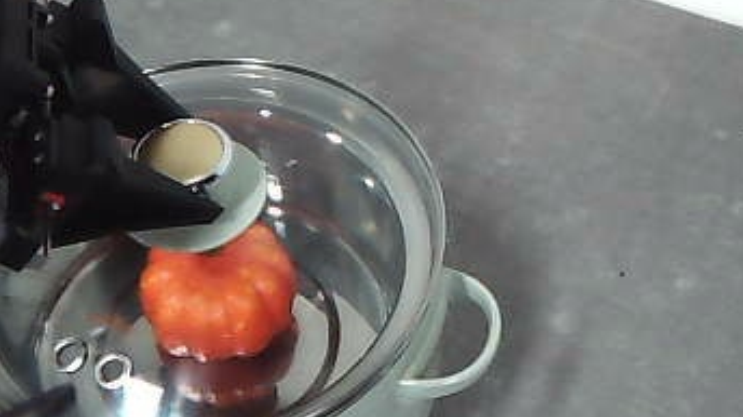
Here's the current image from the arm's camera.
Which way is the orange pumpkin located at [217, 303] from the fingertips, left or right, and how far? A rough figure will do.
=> left: 0.11 m
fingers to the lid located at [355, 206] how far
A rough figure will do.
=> 0.42 m
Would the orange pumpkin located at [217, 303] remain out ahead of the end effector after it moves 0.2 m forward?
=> yes
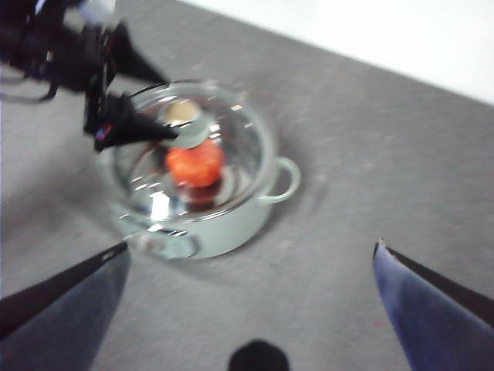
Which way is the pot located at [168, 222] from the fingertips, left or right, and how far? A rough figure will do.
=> left: 0.10 m
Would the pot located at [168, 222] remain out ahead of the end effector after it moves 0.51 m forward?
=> no
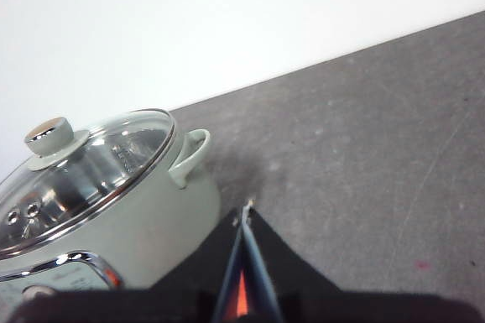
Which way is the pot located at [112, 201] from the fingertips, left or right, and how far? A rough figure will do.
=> left: 0.11 m
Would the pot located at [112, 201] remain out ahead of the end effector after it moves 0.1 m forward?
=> yes
